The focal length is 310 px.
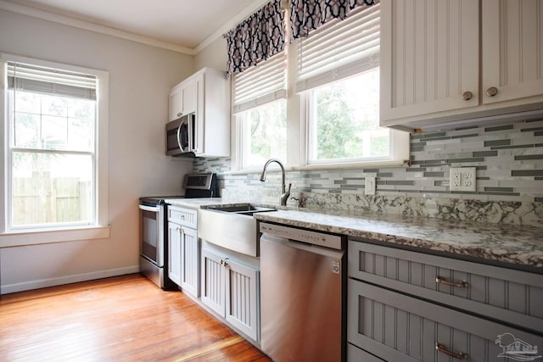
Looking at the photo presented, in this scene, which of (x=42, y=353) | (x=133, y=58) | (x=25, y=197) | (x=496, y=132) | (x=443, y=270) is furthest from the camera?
(x=133, y=58)

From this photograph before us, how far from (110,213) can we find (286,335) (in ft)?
8.84

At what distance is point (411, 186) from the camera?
5.71 feet

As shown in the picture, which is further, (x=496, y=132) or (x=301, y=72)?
(x=301, y=72)

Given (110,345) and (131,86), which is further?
(131,86)

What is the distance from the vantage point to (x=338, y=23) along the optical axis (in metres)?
2.14

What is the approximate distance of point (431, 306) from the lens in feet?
3.45

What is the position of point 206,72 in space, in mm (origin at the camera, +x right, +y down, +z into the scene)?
(-652, -1091, 3127)

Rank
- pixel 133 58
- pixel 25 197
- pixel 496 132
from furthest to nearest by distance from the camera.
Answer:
pixel 133 58, pixel 25 197, pixel 496 132

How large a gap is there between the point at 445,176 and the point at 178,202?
2173mm

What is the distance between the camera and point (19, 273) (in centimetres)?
305

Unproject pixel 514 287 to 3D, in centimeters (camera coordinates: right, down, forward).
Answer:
(69, 30, 88)

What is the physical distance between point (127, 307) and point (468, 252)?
2.65 m

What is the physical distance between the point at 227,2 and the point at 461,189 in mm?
2577

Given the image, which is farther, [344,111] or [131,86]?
[131,86]

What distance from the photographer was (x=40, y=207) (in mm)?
3164

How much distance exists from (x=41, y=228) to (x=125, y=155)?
1095 millimetres

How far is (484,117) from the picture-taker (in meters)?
1.35

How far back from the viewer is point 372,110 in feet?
6.73

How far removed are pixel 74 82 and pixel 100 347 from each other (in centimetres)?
265

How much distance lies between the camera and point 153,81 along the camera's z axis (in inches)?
149

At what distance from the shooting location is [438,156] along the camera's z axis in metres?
1.63

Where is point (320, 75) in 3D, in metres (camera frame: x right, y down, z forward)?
(0.36, -0.78, 2.28)
